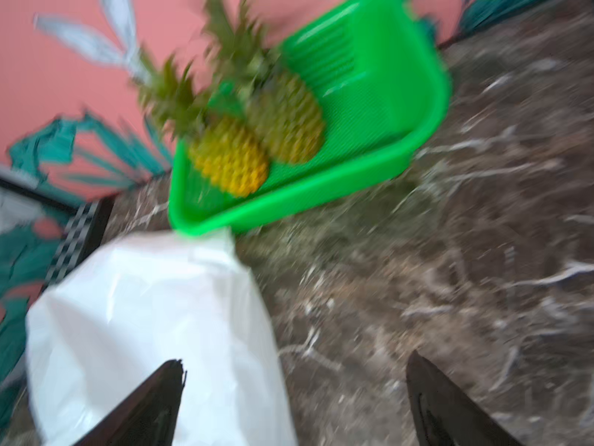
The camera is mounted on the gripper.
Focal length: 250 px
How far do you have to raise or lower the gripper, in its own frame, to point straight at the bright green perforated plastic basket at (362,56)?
The gripper's vertical error to the bright green perforated plastic basket at (362,56), expressed in its own frame, is 138 millimeters up.

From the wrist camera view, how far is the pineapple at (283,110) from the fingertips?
The Euclidean distance from the gripper fingertips to the pineapple at (283,110) is 306 millimeters.

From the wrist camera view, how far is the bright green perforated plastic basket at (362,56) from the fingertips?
The Euclidean distance from the gripper fingertips to the bright green perforated plastic basket at (362,56) is 431 millimeters.

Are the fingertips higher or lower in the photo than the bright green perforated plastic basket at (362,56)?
In the photo, the fingertips appear lower than the bright green perforated plastic basket at (362,56).

